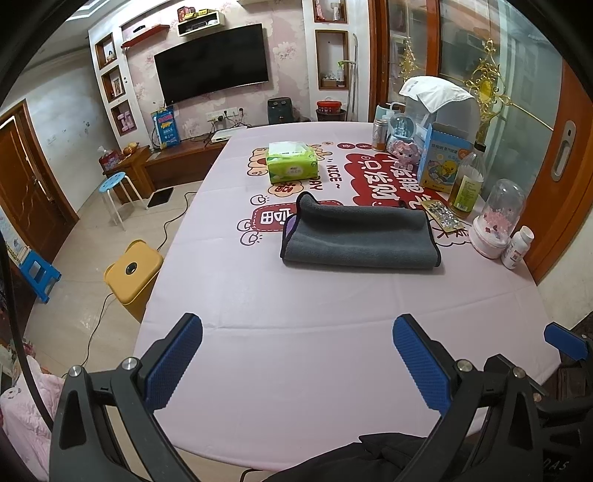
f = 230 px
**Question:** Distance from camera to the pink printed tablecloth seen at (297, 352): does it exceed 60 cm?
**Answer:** No

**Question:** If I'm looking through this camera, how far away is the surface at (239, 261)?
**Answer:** I'd estimate 42.9 cm.

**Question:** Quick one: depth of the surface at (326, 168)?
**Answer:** I'd say 63.6 cm.

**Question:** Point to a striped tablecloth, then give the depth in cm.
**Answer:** The camera can't see the striped tablecloth from here.

